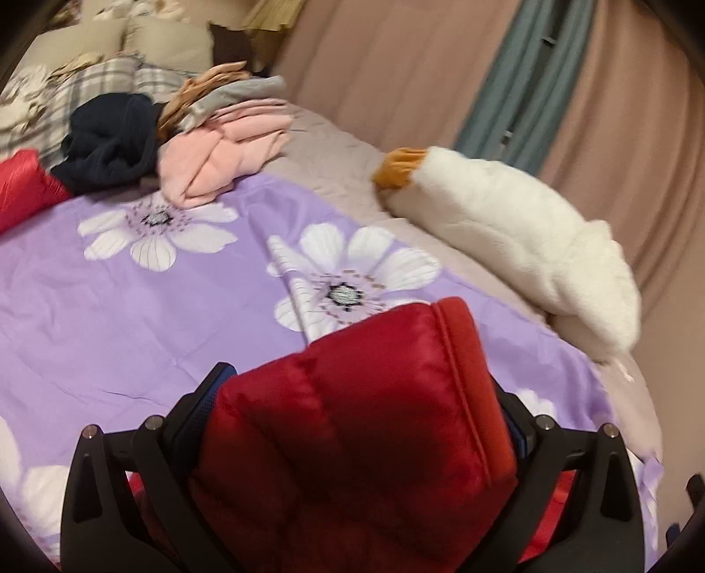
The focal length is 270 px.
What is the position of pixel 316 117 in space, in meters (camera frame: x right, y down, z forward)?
(-0.162, -0.738, 0.988)

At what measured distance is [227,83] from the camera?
37.5 cm

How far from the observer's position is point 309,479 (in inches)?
2.55

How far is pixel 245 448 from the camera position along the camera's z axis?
0.219ft

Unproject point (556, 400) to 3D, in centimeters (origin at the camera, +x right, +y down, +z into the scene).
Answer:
(28.3, 15.4, 27.5)

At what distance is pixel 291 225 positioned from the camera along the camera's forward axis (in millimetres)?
365

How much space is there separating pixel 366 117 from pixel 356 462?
1231 mm

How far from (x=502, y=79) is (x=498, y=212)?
2.762 feet

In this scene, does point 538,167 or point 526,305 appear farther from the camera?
point 538,167

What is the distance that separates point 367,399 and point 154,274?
0.283m

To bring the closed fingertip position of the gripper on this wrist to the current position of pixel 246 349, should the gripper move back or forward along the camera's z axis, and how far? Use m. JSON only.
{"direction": "forward", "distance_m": 0.090}

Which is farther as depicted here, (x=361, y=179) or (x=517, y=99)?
(x=517, y=99)

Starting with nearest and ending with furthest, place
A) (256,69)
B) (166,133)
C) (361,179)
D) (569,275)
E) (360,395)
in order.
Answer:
1. (360,395)
2. (569,275)
3. (166,133)
4. (361,179)
5. (256,69)

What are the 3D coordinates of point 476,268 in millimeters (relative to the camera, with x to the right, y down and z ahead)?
(181, -31, 372)

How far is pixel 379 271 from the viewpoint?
348 mm

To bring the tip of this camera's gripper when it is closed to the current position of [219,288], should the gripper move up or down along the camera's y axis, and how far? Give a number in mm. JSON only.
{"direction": "up", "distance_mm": 37}

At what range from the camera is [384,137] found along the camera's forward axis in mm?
1021

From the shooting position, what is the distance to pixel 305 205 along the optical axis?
382 millimetres

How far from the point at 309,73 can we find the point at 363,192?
99.2cm

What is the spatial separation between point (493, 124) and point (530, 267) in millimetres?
822

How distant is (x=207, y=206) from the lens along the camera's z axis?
386 mm

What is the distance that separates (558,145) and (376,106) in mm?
763

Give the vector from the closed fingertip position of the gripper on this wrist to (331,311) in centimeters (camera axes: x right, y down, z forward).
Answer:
(-2.5, -1.1, 16.4)

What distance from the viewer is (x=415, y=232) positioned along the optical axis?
0.397 metres

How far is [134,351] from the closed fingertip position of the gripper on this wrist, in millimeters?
186

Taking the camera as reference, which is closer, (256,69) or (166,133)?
(166,133)

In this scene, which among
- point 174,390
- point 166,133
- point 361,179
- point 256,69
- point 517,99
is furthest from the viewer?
point 256,69
